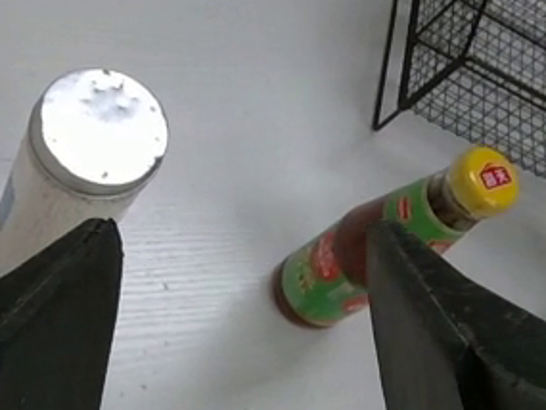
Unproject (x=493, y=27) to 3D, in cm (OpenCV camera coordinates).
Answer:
(20.8, -16.7, 69.7)

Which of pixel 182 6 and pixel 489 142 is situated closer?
pixel 182 6

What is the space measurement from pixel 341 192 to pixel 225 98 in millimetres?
107

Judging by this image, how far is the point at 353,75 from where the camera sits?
1.941 feet

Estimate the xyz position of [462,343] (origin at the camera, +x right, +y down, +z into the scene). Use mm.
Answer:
(21, 15, 84)

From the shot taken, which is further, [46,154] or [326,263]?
[326,263]

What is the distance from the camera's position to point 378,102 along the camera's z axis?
0.590 meters

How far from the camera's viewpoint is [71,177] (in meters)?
0.296

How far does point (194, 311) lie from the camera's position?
1.491ft

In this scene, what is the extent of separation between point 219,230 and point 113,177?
186 millimetres

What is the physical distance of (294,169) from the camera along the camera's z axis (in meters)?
0.529

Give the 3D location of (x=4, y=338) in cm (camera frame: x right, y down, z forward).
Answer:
(-3.1, 1.5, 8.8)

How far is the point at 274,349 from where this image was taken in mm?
469

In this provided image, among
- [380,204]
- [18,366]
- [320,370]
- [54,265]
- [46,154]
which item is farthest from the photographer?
[320,370]

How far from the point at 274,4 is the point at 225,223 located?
19.8 cm

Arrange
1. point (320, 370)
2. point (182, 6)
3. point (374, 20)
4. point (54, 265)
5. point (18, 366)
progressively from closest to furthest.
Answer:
point (18, 366) → point (54, 265) → point (320, 370) → point (182, 6) → point (374, 20)

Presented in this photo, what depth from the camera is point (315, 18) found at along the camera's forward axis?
598mm

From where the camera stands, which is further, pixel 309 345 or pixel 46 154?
pixel 309 345

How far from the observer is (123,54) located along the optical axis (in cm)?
50.3

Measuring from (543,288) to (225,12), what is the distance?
0.328 metres

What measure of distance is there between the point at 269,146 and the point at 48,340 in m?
0.429

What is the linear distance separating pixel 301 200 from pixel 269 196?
0.083 feet

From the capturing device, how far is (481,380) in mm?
72
